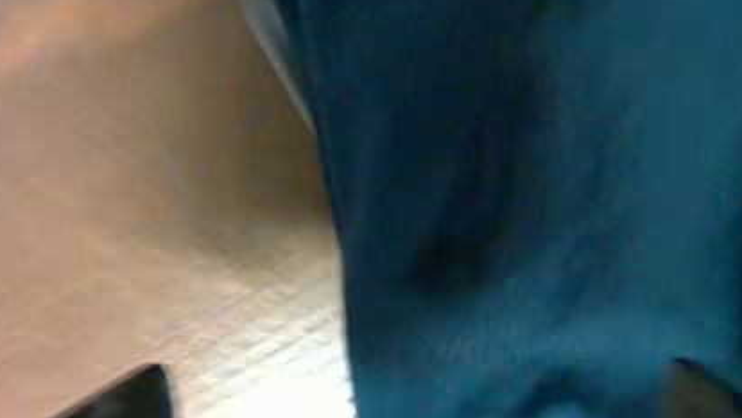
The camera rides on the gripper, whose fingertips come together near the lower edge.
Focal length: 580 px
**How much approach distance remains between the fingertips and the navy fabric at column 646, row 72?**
7.9 cm

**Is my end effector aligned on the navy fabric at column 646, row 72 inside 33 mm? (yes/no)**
No

